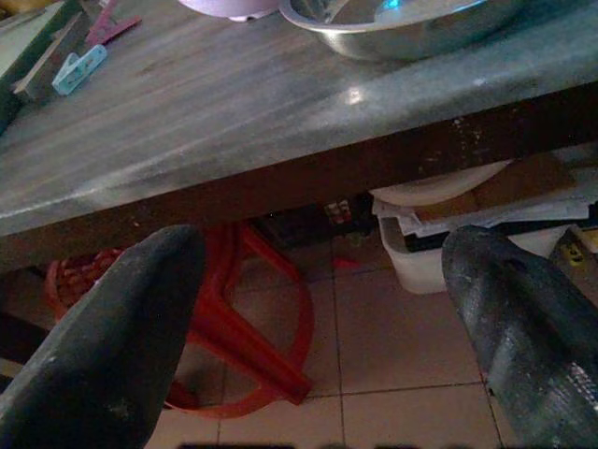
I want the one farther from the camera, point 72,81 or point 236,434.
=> point 236,434
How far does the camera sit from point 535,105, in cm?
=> approximately 16.9 cm
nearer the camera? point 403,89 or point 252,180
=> point 403,89
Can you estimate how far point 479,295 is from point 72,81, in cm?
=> approximately 33.2 cm
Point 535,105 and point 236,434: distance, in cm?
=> approximately 83.3 cm
